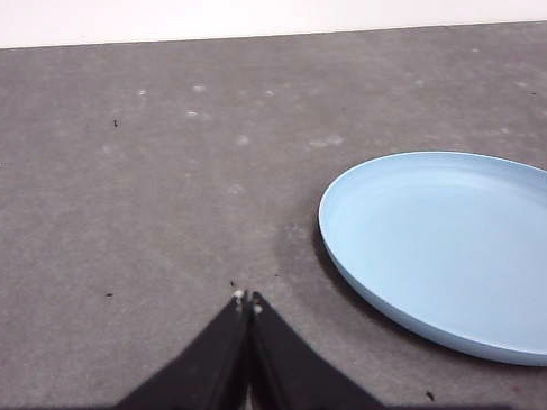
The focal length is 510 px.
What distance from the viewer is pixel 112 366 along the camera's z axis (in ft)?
0.839

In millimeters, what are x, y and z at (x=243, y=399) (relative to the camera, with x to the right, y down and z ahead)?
(-7, 45, 118)

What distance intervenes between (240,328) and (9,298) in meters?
0.238

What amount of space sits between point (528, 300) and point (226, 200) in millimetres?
211

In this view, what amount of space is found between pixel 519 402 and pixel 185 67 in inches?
21.07

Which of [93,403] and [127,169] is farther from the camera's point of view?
[127,169]

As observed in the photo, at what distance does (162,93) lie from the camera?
57.4cm

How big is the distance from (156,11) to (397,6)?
373 mm

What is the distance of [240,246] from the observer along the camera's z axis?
1.127 feet

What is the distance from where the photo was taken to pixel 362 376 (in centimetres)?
26.0

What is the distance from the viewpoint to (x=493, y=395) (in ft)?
0.836

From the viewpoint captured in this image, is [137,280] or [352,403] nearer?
[352,403]

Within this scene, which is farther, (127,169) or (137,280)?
(127,169)

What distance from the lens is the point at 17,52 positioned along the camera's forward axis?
2.240ft

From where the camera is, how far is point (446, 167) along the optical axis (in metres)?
0.407

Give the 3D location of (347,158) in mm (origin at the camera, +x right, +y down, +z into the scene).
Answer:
(66, -41, 456)

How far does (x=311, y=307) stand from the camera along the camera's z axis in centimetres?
29.9

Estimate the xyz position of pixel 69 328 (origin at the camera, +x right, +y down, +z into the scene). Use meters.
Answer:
(-0.112, 0.068, 0.276)

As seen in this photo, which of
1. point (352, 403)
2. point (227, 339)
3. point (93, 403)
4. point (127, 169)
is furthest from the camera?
point (127, 169)

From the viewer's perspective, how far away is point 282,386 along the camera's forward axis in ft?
0.277

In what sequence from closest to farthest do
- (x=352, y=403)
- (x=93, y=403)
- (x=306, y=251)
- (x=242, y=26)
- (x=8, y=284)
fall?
1. (x=352, y=403)
2. (x=93, y=403)
3. (x=8, y=284)
4. (x=306, y=251)
5. (x=242, y=26)

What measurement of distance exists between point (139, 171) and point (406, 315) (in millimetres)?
256

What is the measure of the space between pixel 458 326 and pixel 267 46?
21.61 inches
